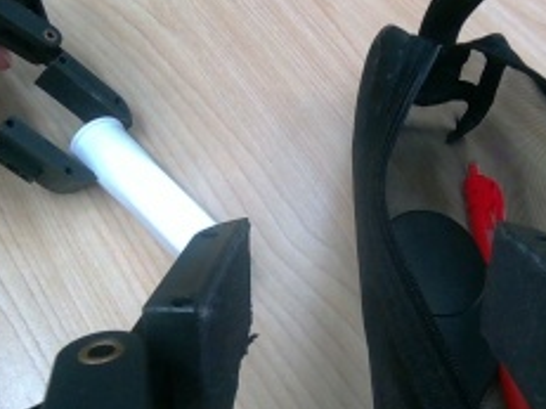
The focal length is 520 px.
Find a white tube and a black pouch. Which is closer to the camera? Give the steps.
White tube: pixel (107, 150), depth ≈ 21.4 cm
Black pouch: pixel (459, 107), depth ≈ 25.6 cm
Compare the depths: 21.4 < 25.6
Answer: white tube
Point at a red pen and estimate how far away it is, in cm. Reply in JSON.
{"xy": [483, 195], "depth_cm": 23.7}
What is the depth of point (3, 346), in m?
0.19
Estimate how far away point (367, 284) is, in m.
0.15
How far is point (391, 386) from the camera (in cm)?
14.4
